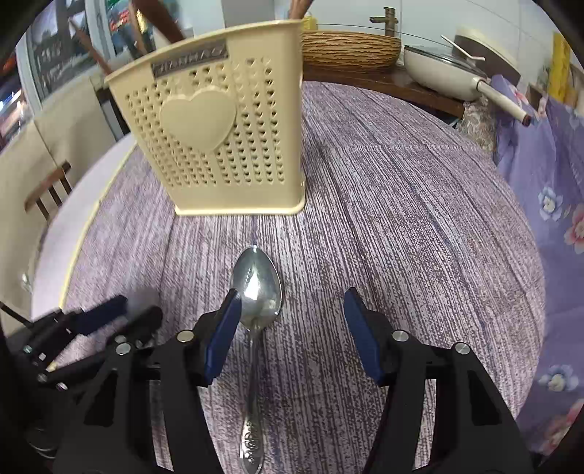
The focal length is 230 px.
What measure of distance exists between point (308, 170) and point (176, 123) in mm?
149

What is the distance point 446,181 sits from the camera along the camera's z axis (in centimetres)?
21.8

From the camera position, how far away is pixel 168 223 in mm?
206

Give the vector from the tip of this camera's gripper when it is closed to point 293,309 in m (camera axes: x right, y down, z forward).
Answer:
(0.000, 0.015, 0.020)

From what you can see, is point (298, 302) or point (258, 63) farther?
point (298, 302)

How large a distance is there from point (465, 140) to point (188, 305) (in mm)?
468

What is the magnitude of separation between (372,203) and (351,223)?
0.113 ft

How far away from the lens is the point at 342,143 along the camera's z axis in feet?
0.886

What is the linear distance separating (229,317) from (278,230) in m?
0.104

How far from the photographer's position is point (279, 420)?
0.102 meters

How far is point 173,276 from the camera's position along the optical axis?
0.169 metres

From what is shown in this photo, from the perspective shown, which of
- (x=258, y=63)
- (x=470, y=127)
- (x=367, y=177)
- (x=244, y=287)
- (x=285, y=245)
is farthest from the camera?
(x=470, y=127)

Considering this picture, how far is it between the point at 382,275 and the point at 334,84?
49.7 centimetres

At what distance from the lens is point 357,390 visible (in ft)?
0.365

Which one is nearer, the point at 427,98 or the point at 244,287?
the point at 244,287

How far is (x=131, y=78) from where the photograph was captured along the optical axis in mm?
92

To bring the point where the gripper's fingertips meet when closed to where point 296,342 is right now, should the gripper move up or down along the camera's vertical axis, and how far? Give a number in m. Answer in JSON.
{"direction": "down", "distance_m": 0.033}

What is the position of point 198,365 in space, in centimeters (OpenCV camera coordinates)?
(-3.4, 4.6, 6.5)

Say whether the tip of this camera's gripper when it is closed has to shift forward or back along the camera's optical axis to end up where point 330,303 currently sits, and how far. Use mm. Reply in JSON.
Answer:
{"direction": "forward", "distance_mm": 20}

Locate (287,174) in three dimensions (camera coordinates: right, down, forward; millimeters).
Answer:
(-4, -47, 168)

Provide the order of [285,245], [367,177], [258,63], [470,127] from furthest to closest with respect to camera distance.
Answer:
[470,127] → [367,177] → [285,245] → [258,63]

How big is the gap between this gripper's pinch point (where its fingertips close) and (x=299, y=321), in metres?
0.026

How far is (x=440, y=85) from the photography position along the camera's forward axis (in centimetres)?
41.9

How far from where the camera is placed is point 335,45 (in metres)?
0.470

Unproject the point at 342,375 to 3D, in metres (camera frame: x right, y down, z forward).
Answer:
(0.031, 0.087, 0.119)

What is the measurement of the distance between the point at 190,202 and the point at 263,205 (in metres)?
0.073

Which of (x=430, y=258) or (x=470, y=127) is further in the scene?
(x=470, y=127)
